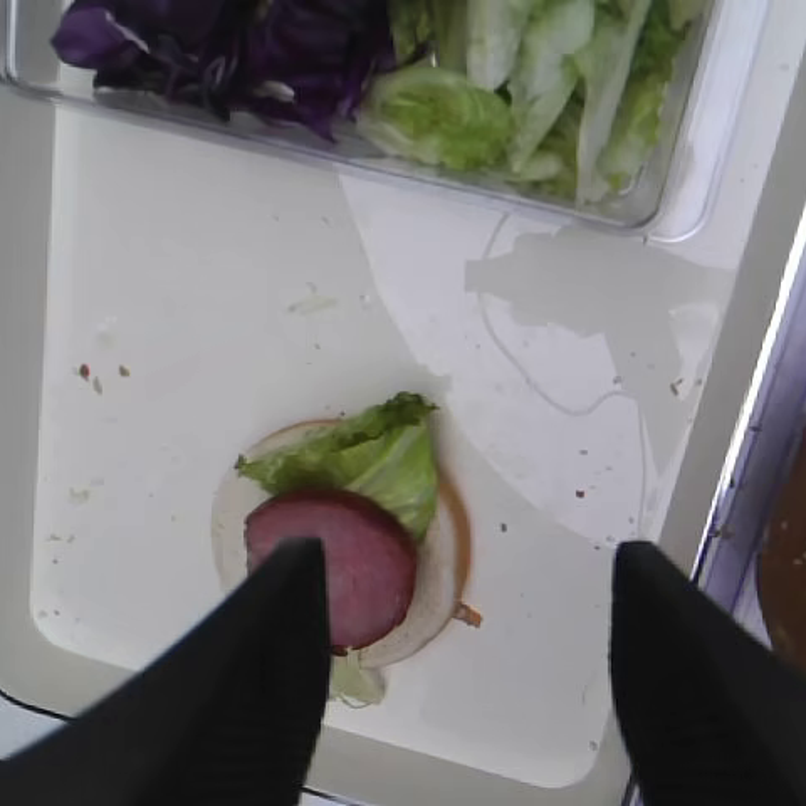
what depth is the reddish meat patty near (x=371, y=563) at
267 mm
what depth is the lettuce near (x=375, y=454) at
260 mm
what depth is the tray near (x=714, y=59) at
242 mm
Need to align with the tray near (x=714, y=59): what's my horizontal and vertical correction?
Right 72 mm, then up 72 mm
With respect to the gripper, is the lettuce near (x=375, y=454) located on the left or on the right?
Left
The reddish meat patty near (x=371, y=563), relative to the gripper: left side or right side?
Left
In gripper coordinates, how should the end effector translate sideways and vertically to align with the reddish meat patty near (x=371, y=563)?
Left 32 mm, then down 80 mm
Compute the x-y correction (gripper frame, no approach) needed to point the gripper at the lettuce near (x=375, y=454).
Left 30 mm, then down 44 mm
